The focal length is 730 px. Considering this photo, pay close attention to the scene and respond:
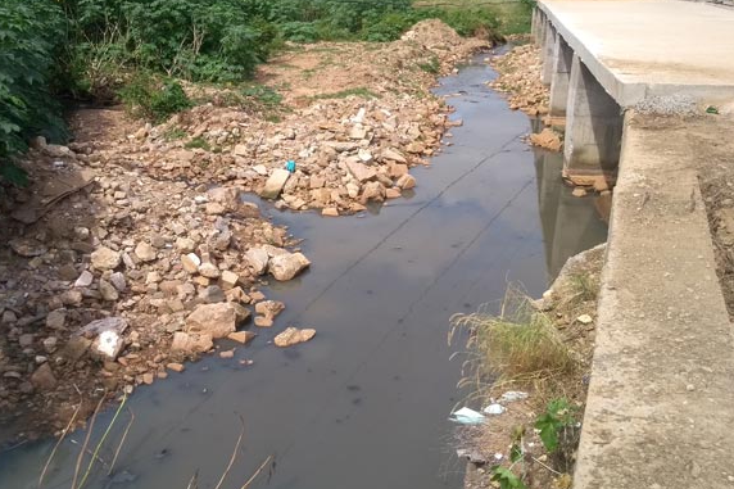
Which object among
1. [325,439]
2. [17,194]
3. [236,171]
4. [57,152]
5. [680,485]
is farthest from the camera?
[236,171]

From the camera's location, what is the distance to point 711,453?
2783 millimetres

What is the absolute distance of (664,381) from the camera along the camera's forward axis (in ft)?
10.6

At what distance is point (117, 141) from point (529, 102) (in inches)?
349

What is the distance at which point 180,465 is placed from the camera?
455cm

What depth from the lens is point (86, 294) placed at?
19.6 ft

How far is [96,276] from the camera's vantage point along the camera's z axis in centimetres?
622

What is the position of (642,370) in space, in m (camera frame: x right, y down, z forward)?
(1.20, 0.55, 3.31)

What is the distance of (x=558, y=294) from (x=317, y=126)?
619 centimetres

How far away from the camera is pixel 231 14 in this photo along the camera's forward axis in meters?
14.1

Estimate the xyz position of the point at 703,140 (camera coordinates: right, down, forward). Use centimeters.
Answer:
(275, -85, 615)

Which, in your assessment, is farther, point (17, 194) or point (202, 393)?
point (17, 194)

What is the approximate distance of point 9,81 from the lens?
19.0 ft

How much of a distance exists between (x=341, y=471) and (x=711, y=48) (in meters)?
7.75

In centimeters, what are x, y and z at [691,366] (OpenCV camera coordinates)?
(141, 53, 332)

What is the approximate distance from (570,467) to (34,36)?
772 centimetres

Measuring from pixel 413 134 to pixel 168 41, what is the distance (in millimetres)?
4955

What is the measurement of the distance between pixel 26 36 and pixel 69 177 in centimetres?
188

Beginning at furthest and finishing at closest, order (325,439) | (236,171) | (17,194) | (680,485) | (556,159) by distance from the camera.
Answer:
(556,159) → (236,171) → (17,194) → (325,439) → (680,485)

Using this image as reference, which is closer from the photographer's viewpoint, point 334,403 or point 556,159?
point 334,403

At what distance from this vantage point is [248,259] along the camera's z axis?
23.2ft

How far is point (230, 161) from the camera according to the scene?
32.0 ft
